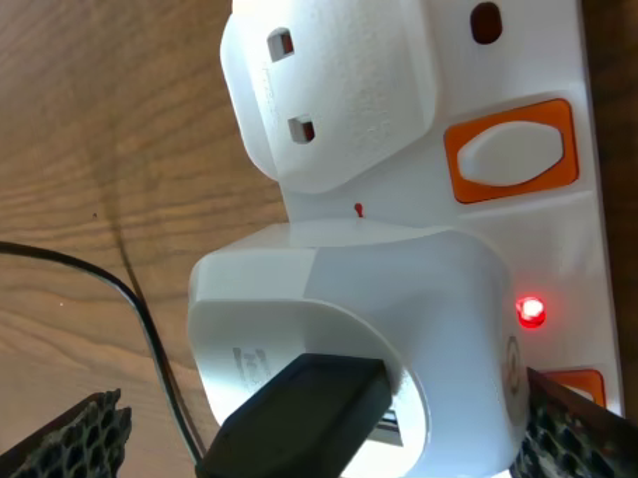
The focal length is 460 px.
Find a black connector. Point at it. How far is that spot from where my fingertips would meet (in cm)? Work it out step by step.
Where the fingertips would meet: at (294, 416), depth: about 9.5 cm
Black connector: at (289, 440), depth: about 5.7 cm
Ahead = object depth - fingertip depth = 5.7 - 9.5 = -3.8 cm
Right of the fingertips: about -0.1 cm
Down from the fingertips: about -1.1 cm
Straight-line distance = sqrt(ahead^2 + right^2 + down^2) = sqrt((-3.8)^2 + (-0.1)^2 + (-1.1)^2) = 4.0 cm
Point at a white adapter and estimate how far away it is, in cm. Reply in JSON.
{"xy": [432, 271], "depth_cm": 7.2}
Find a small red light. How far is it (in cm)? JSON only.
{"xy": [529, 306], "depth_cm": 9.1}
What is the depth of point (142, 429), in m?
0.26
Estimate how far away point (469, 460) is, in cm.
7.3
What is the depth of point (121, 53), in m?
0.17
